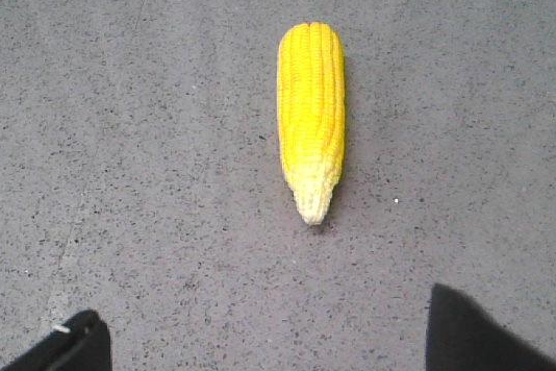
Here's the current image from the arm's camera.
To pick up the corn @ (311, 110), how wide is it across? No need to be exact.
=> 5 cm
